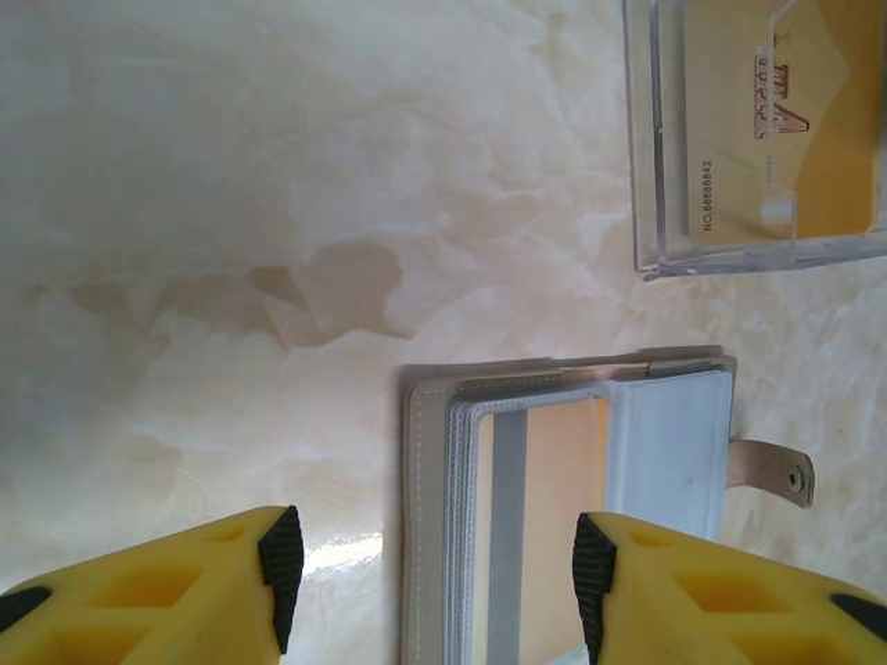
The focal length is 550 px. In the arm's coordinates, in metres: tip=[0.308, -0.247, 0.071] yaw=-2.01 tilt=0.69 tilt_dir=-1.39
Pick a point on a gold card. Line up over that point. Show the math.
Gold card: at (823, 111)
Spot straight below the gripper: (315, 454)
Error right in the picture ≈ 0.160 m
Error up in the picture ≈ 0.104 m
Picture right, in the arm's axes = (cos(yaw), sin(yaw)) = (cos(-2.01), sin(-2.01)) = (-0.425, -0.905)
Picture up, in the arm's axes = (-sin(yaw), cos(yaw)) = (0.905, -0.425)
Move = error right · picture right + error up · picture up = 0.160 · (-0.425, -0.905) + 0.104 · (0.905, -0.425) = (0.026, -0.189) m
New position = tip + move = (0.308, -0.247) + (0.026, -0.189) = (0.334, -0.436) m
Length of the move = √(0.026² + (-0.189)²) = 0.191 m
Lined up to begin with (within 0.02 m)? 0.191 ≥ 0.02, so no
